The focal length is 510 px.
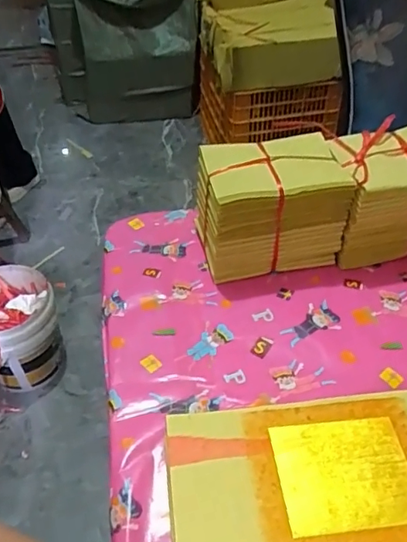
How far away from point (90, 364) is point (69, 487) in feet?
1.150

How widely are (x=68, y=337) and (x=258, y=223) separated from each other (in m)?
1.139

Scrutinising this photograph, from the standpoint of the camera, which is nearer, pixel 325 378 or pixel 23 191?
pixel 325 378

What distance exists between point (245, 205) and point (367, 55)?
78.5 cm

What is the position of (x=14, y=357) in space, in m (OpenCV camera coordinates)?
(-0.488, 0.223, 1.296)

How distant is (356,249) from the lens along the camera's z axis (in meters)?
0.642

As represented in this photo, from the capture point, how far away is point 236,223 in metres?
0.586

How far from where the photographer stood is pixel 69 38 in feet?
7.814

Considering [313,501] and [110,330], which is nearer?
[313,501]

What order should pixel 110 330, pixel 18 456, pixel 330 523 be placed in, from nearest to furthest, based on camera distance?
pixel 330 523, pixel 110 330, pixel 18 456

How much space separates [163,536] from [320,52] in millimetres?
1622

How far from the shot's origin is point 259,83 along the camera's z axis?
1.720m

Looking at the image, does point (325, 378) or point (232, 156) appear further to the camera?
point (232, 156)

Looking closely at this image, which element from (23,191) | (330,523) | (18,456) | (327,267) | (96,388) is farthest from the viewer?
(23,191)

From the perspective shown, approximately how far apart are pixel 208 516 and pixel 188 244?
15.16 inches

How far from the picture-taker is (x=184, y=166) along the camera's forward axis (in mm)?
2090

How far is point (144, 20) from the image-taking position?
2261 mm

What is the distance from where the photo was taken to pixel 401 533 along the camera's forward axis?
384 mm

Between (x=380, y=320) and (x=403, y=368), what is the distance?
0.071m

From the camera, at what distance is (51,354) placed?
1.370 metres

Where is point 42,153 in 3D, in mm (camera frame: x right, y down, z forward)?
(-740, -540, 2324)

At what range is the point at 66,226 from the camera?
198.9 cm

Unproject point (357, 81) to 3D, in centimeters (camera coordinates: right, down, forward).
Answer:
(35.8, -44.3, 120.2)
